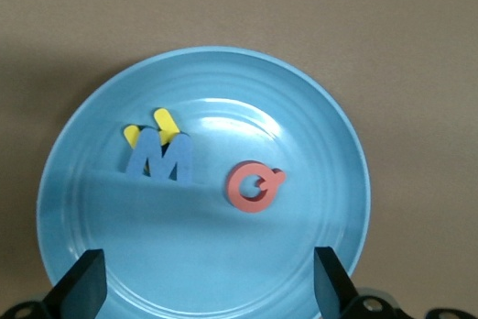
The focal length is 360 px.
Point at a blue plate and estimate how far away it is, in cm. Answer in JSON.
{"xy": [341, 140], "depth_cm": 22.4}
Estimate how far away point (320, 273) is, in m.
0.136
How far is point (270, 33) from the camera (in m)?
0.227
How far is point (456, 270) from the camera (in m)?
0.274
